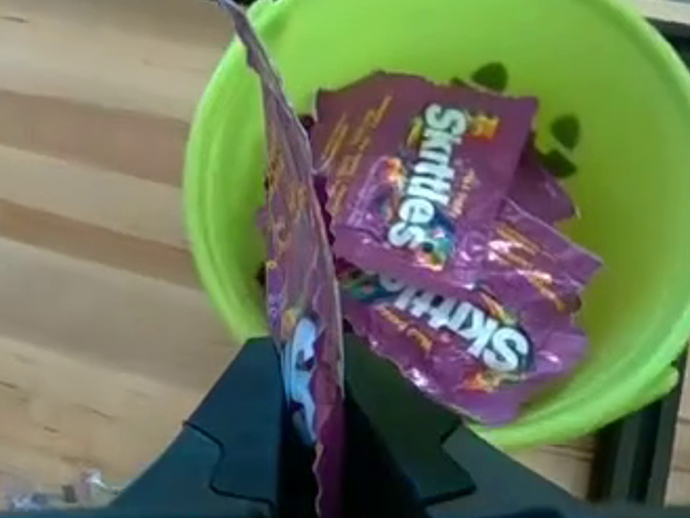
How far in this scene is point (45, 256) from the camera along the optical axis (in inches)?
11.91

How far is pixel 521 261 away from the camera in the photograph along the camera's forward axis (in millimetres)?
225

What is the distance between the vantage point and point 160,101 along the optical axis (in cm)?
31.9

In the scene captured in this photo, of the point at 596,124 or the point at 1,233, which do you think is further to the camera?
the point at 1,233

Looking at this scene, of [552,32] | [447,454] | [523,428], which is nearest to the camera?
[447,454]

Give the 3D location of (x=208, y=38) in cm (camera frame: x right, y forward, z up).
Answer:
(-6.7, 32.6, 10.8)

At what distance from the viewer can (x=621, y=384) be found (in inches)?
7.38

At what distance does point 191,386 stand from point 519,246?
0.151 m

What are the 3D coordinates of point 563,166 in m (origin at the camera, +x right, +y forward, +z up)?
(0.077, 0.258, 0.033)

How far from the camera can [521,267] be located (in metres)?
0.223

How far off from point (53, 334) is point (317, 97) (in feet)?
0.526

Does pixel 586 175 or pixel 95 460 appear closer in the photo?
pixel 586 175

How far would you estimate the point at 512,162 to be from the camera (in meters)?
0.240

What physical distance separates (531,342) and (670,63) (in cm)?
8.8

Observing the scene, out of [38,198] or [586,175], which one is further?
[38,198]

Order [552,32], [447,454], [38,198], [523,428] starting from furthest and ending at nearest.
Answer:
[38,198] → [552,32] → [523,428] → [447,454]

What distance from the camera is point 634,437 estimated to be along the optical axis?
11.15 inches

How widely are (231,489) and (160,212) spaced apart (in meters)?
0.263

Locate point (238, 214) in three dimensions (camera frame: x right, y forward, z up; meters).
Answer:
(-0.035, 0.222, 0.015)

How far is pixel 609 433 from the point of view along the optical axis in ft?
0.963

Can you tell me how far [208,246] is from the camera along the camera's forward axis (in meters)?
0.192

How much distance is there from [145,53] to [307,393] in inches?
11.11

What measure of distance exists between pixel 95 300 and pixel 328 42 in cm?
15.8
